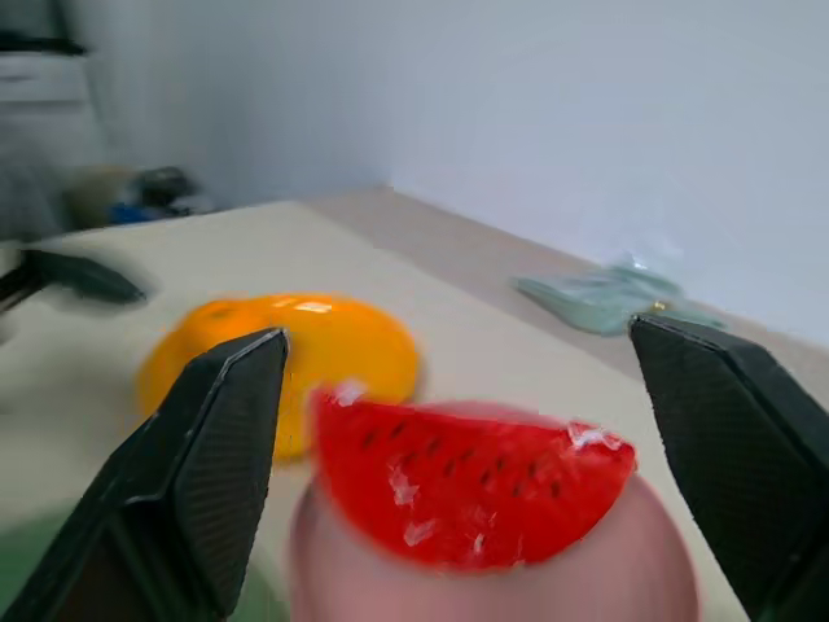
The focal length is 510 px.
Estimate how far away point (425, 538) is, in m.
0.221
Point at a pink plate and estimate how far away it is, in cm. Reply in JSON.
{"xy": [628, 573], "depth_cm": 24.3}
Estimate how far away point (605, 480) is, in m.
0.229
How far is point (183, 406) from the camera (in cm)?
6.7
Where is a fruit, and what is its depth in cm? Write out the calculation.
Position in the image: (461, 493)
Edges: (319, 476), (617, 498)
Size in pixels = √((617 - 319)² + (498 - 476)²) = 299 px
Actual size ≈ 13.5 cm
Depth = focal length × actual size / size in pixels = 510 × 13.5 / 299 = 23.0 cm
